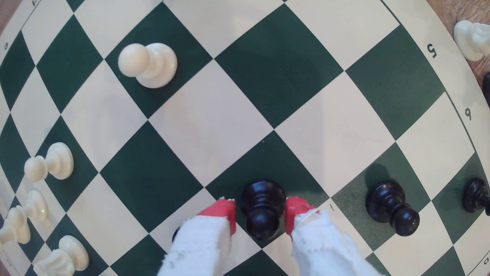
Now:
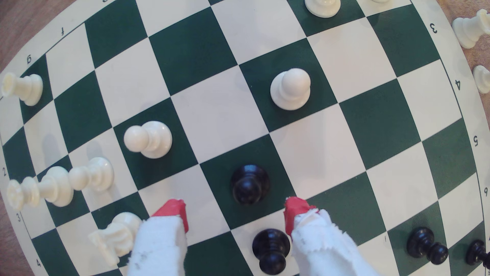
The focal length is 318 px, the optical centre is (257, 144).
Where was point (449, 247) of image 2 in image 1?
[431, 198]
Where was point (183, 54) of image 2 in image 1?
[58, 71]
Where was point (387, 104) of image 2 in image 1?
[279, 40]
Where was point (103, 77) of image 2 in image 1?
[14, 118]
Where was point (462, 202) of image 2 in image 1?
[435, 136]
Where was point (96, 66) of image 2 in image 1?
[8, 111]
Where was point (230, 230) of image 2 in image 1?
[148, 233]
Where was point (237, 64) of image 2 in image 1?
[101, 61]
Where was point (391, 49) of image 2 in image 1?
out of view
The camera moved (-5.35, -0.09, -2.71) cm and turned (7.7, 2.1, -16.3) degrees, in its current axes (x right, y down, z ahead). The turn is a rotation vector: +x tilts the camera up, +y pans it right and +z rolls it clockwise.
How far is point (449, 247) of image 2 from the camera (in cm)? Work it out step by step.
Match in image 1: (431, 198)
Lens distortion: too large to triangulate
Estimated depth ≈ 15.0 cm
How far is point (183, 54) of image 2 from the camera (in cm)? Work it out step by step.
Match in image 1: (58, 71)
Lens distortion: too large to triangulate
Estimated depth ≈ 15.0 cm
